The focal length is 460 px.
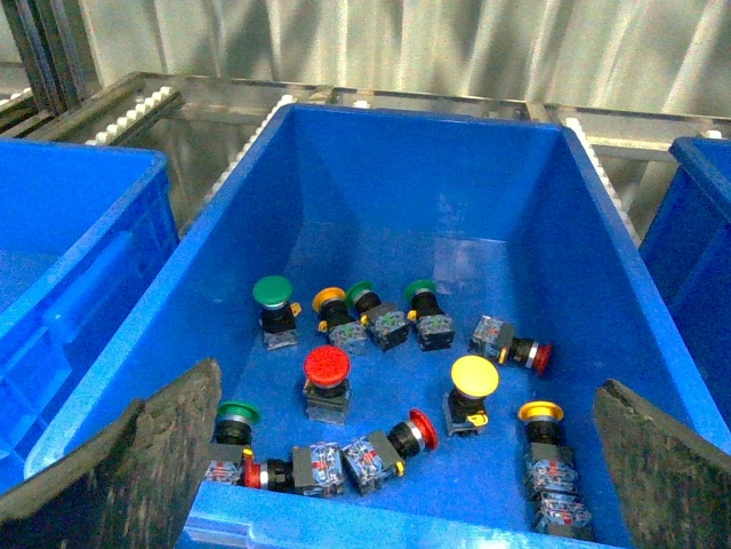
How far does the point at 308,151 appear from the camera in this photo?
0.612 meters

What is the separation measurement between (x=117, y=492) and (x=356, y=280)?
517mm

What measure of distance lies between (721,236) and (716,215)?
0.028 m

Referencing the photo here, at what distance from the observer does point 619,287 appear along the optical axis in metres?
0.350

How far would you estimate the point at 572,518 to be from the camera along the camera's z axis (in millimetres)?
328

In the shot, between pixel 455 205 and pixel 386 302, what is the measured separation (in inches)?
7.92

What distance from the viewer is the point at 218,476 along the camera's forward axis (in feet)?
1.089

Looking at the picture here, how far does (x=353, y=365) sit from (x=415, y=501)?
0.151 meters

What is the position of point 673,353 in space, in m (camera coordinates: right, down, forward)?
(0.190, 0.045, 0.279)

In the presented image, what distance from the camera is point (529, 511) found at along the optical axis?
35.8 centimetres

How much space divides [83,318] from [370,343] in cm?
27.2

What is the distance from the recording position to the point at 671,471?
3.08 inches

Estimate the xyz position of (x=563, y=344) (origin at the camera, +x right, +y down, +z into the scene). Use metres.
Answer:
(0.194, 0.063, 0.445)

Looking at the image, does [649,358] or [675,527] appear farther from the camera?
[649,358]

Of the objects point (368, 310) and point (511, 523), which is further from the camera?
point (368, 310)

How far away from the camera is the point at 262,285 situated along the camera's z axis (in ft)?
1.513

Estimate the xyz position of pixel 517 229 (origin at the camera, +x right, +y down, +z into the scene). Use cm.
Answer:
(21.3, -7.2, 63.4)

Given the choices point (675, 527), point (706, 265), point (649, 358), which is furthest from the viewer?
point (706, 265)

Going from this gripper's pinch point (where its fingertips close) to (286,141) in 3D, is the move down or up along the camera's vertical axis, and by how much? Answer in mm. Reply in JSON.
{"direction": "up", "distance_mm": 193}

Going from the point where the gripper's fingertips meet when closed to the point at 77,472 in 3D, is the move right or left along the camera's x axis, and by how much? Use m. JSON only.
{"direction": "left", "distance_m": 0.050}

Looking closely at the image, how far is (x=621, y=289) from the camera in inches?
13.58

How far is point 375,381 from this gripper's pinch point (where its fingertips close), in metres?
0.363

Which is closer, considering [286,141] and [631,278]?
[631,278]

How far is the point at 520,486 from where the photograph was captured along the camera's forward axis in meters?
0.374

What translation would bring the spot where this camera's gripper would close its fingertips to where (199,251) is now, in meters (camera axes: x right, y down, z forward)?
(-0.134, -0.044, 0.241)

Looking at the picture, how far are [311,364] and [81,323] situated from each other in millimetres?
179

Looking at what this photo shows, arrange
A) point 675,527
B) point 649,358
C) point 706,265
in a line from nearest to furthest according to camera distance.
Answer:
point 675,527
point 649,358
point 706,265
